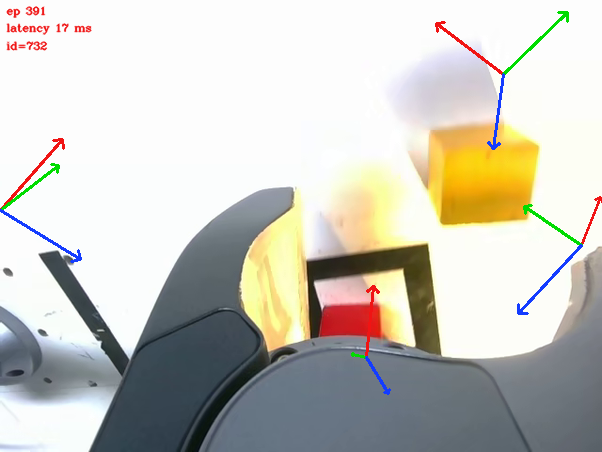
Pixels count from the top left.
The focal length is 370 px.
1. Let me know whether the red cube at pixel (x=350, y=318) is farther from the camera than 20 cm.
Yes
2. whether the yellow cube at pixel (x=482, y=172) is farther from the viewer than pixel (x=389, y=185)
No
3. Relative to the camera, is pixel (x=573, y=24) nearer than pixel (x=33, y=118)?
Yes
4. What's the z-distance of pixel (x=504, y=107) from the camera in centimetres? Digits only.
18.8
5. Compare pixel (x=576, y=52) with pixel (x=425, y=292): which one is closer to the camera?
pixel (x=576, y=52)
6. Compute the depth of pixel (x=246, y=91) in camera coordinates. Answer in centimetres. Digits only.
20.4
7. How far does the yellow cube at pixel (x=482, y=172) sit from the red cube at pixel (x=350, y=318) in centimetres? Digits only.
13.0
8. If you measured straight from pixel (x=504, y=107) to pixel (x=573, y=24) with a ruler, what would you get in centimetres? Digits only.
4.3
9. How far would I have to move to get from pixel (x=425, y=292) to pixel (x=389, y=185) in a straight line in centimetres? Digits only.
8.2
